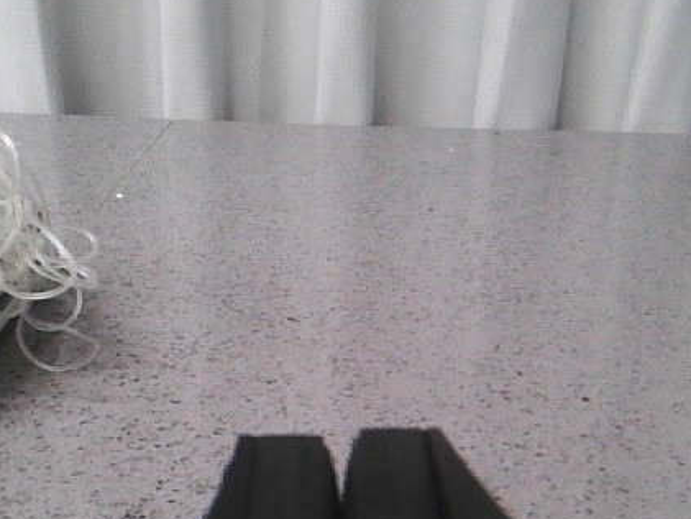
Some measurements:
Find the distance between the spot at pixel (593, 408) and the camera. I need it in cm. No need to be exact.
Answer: Looks like 31 centimetres.
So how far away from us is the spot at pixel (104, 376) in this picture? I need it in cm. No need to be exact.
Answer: About 31 centimetres.
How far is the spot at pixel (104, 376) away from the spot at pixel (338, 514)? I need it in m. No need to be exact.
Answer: Estimated: 0.24 metres.
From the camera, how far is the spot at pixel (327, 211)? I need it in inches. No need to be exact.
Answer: It's about 20 inches away.
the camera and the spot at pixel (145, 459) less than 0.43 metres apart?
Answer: yes
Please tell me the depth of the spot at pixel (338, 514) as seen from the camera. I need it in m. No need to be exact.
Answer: The depth is 0.09 metres.
